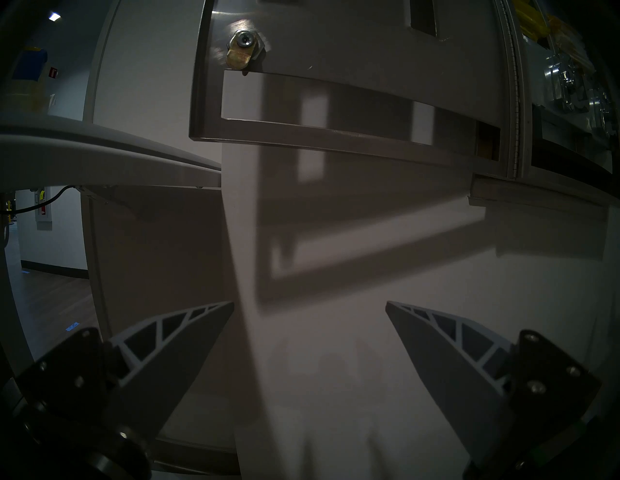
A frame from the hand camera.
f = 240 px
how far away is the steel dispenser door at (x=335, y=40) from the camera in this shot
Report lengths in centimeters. Around 16.1 centimeters
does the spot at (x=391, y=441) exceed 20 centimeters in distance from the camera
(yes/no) Yes
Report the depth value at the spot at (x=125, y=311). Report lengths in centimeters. Around 42.5 centimeters
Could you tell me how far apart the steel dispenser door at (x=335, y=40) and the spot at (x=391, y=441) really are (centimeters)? Around 52.3 centimeters
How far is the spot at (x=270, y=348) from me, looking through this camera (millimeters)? Around 287 millimeters
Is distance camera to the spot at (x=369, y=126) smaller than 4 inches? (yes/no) No
